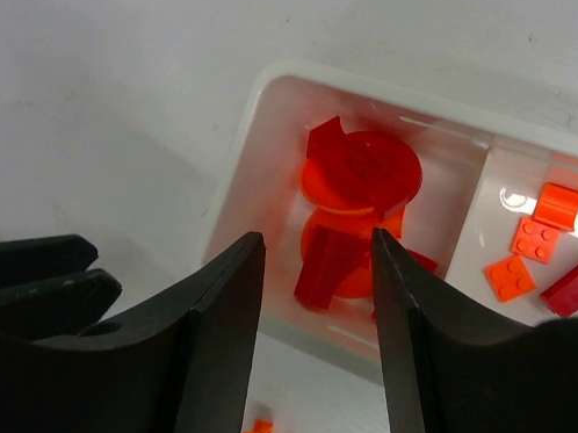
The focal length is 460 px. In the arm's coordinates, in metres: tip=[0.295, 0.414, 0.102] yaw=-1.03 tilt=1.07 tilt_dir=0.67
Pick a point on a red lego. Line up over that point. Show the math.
Red lego: pixel (337, 253)
Where the gripper would land: (345, 245)
Error right in the picture ~ -0.003 m
Error up in the picture ~ -0.004 m
Picture right, in the arm's axes = (cos(yaw), sin(yaw)) = (cos(-1.03), sin(-1.03)) = (0.515, -0.857)
Picture up, in the arm's axes = (-sin(yaw), cos(yaw)) = (0.857, 0.515)
Move = error right * picture right + error up * picture up = -0.003 * (0.515, -0.857) + (-0.004) * (0.857, 0.515) = (-0.005, 0.001) m
New position = tip + move = (0.295, 0.414) + (-0.005, 0.001) = (0.290, 0.415) m
Distance to move = sqrt((-0.005)**2 + 0.001**2) = 0.005 m
Lined up already (within 0.02 m)? 0.005 < 0.02, so yes
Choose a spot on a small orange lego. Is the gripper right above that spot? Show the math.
Small orange lego: pixel (510, 279)
Where the gripper would land: (345, 245)
Error right in the picture ~ 0.066 m
Error up in the picture ~ -0.016 m
Picture right, in the arm's axes = (cos(yaw), sin(yaw)) = (cos(-1.03), sin(-1.03)) = (0.515, -0.857)
Picture up, in the arm's axes = (-sin(yaw), cos(yaw)) = (0.857, 0.515)
Move = error right * picture right + error up * picture up = 0.066 * (0.515, -0.857) + (-0.016) * (0.857, 0.515) = (0.020, -0.065) m
New position = tip + move = (0.295, 0.414) + (0.020, -0.065) = (0.315, 0.349) m
Distance to move = sqrt(0.020**2 + (-0.065)**2) = 0.068 m
Lined up (within 0.02 m)? 0.068 >= 0.02, so no
